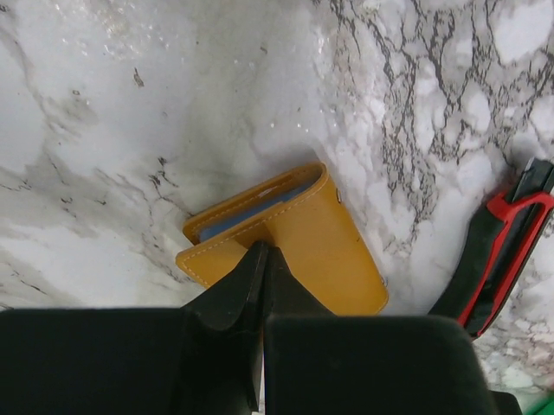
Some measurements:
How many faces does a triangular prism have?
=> Five
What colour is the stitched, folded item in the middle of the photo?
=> Mustard yellow
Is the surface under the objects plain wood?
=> No, the surface has a marble-like pattern of white and grey.
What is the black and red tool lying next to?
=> It is lying to the right of the folded leather-like item, on the same surface.
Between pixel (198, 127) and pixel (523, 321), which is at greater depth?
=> pixel (523, 321)
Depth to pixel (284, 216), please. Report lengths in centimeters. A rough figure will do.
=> 14 centimeters
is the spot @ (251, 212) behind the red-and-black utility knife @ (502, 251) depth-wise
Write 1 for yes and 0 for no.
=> 0
